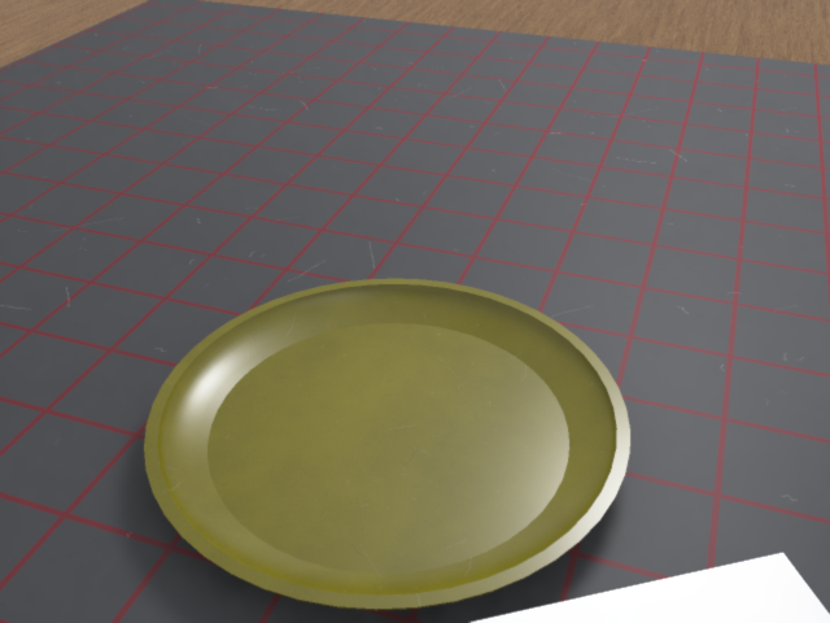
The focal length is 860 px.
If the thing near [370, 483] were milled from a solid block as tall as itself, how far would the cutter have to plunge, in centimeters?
approx. 1cm

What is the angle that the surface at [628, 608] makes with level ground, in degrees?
approx. 0°

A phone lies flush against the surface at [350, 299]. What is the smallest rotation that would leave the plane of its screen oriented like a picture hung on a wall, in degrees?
approx. 54°

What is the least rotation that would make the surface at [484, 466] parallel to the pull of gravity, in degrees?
approx. 90°

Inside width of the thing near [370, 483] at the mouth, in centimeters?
approx. 18cm

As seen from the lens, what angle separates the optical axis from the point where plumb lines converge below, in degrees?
approx. 55°

